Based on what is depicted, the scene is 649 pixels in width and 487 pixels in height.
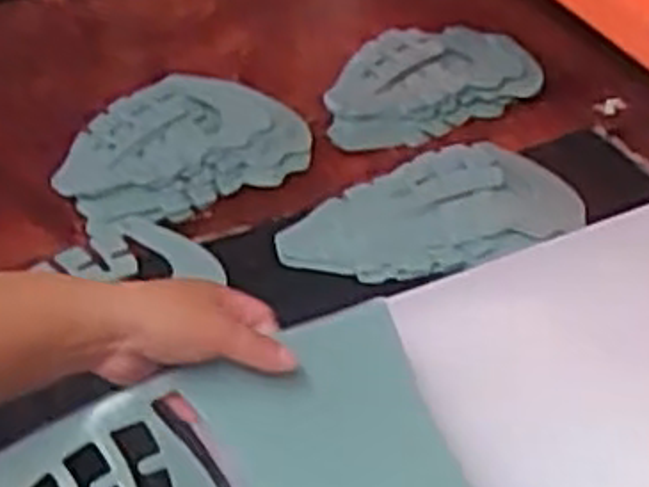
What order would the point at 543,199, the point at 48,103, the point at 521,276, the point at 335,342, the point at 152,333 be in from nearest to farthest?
the point at 152,333 < the point at 335,342 < the point at 521,276 < the point at 543,199 < the point at 48,103

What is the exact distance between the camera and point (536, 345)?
29.86 inches

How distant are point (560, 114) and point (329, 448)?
1.598ft

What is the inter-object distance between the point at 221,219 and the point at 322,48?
27.1cm

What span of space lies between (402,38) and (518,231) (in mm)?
311

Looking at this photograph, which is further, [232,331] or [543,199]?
[543,199]

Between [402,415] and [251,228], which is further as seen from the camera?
[251,228]

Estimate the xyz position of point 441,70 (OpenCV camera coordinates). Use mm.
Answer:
(105, -156, 1064)

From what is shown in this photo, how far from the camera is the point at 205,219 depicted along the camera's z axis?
0.893 meters

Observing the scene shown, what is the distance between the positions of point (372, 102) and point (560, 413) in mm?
391

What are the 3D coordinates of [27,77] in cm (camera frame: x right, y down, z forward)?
(-26.7, -14.9, 104.3)

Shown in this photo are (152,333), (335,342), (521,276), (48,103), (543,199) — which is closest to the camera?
(152,333)

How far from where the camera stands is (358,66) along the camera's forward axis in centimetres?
104.2

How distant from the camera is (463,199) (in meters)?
0.908

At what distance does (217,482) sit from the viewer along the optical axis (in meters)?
0.671

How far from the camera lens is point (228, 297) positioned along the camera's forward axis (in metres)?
0.657

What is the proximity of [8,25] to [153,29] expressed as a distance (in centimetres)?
14.2

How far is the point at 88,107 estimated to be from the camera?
1013 millimetres

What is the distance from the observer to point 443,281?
2.694 ft

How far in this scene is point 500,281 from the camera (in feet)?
2.673

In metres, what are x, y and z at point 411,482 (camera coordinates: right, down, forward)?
(0.048, 0.132, 0.643)

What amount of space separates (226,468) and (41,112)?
0.462 meters

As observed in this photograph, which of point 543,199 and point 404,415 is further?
point 543,199
